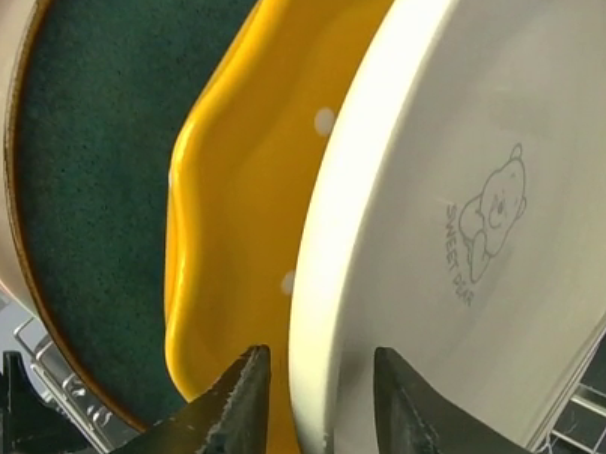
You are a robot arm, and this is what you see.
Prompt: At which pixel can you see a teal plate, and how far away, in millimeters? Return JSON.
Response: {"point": [127, 110], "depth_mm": 172}

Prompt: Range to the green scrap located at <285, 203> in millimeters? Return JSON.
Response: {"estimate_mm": null}

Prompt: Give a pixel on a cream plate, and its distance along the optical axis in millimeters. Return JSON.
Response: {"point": [518, 185], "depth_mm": 186}

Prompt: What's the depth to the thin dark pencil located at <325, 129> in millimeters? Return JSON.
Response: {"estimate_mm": null}

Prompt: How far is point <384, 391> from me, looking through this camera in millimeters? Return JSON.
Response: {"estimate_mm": 125}

